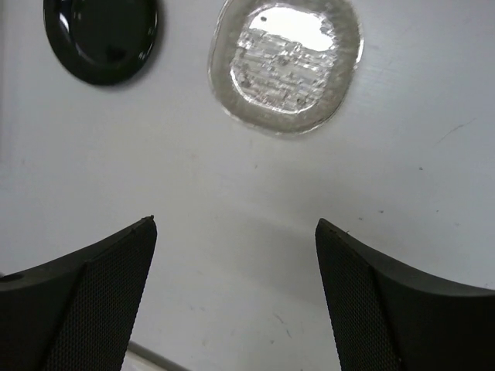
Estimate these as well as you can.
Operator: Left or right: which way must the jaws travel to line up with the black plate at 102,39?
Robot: left
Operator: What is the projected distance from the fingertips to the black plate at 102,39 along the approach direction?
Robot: 11.0 in
